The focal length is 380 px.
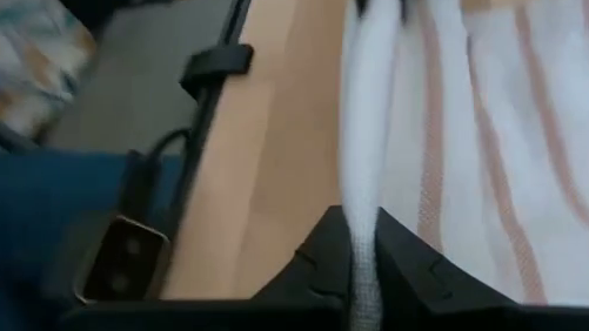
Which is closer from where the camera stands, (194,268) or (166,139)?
(194,268)

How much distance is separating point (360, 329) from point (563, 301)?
102 mm

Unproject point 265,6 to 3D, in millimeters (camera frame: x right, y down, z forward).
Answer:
(-23, -125, 299)

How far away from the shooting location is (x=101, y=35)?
2.153m

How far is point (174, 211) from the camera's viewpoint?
0.240 m

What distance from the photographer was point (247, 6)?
1.010 feet

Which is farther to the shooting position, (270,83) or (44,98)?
(44,98)

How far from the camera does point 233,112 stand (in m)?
0.260

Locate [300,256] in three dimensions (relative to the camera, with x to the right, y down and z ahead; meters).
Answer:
(0.001, 0.018, 0.075)

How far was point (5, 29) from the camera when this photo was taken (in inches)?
73.28

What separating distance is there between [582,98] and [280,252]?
16.3cm

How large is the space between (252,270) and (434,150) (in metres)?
0.111

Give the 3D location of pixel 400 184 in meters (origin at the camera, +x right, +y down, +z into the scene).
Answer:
(0.049, 0.009, 0.175)

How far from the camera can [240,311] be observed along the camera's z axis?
1.42 inches

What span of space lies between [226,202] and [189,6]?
6.357ft

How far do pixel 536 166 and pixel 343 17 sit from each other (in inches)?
6.28

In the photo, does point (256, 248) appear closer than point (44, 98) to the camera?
Yes

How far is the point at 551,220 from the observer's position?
14.9cm

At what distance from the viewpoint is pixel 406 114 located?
0.186 m

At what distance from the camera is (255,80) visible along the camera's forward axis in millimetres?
265

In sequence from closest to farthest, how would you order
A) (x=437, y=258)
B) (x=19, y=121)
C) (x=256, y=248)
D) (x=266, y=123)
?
(x=437, y=258) < (x=256, y=248) < (x=266, y=123) < (x=19, y=121)

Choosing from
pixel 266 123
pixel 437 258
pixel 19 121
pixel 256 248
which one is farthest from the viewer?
pixel 19 121

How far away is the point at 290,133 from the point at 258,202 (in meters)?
0.046
